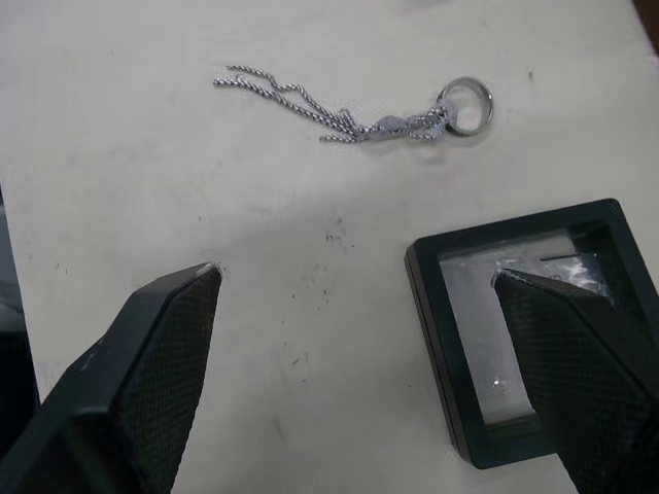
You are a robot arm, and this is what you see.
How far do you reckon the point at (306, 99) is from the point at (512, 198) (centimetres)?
9.1 centimetres
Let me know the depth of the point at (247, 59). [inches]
6.7 inches
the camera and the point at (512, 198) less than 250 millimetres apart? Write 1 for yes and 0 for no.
1
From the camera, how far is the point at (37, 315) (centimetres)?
14.5 centimetres
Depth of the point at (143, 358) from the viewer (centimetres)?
6.1 centimetres
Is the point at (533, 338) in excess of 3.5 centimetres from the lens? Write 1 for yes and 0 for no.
1
